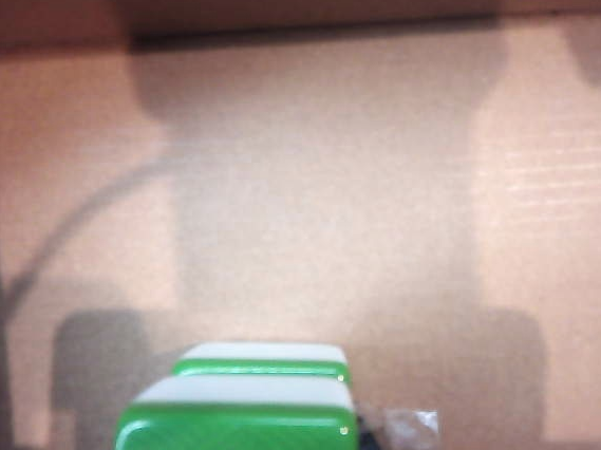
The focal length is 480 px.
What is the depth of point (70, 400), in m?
0.10
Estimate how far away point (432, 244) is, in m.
0.10
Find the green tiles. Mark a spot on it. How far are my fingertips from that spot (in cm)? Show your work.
Where the fingertips would meet: at (264, 432), depth ~ 9.5 cm
Green tiles: at (239, 445), depth ~ 5.9 cm
Ahead = object depth - fingertip depth = 5.9 - 9.5 = -3.6 cm
Right of the fingertips ~ 0.0 cm
Down from the fingertips ~ -1.3 cm
Total distance = sqrt(ahead**2 + right**2 + down**2) = sqrt((-3.6)**2 + 0.0**2 + (-1.3)**2) = 3.8 cm
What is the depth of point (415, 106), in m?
0.10
